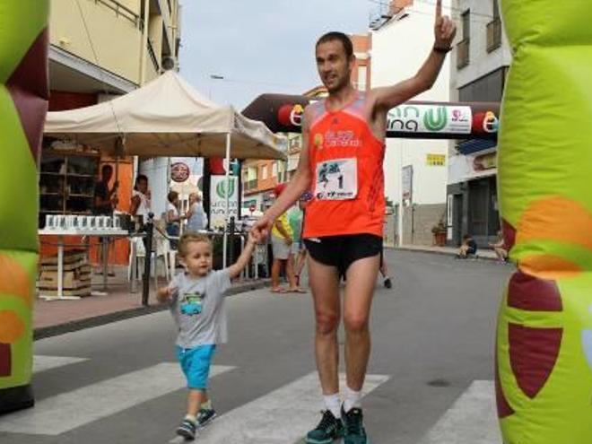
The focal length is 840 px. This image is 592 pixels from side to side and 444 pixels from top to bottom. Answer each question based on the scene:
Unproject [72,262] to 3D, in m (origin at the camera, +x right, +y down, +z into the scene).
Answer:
(-3.10, 0.56, 11.53)

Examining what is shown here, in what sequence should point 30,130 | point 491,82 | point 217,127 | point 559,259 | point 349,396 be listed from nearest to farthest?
point 559,259, point 349,396, point 30,130, point 217,127, point 491,82

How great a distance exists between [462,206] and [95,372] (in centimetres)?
3326

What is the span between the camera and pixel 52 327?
27.8ft

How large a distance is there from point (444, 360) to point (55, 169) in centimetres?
1091

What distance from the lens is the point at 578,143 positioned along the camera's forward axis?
320 centimetres

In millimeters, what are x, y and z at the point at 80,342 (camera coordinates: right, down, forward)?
(-2100, 1171, 8093)

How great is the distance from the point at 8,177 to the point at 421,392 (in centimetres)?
306

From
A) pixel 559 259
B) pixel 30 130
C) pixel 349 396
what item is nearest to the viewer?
pixel 559 259

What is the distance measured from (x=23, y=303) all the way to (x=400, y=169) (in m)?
49.5

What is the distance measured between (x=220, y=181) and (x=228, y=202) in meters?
1.21

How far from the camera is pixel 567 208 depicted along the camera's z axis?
3201 millimetres

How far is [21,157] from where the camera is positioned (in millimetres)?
4928

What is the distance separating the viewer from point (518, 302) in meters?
3.32

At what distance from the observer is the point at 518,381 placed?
3297mm

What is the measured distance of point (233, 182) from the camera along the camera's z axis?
16.2m

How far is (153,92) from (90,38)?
221 inches

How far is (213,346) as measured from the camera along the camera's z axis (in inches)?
184

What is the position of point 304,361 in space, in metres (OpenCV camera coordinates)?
(0.07, 1.17, 7.08)

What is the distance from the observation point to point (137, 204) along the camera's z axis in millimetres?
14619

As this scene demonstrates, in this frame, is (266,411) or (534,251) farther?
(266,411)

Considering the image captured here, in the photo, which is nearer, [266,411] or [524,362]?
[524,362]

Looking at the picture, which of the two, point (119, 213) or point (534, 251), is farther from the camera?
point (119, 213)
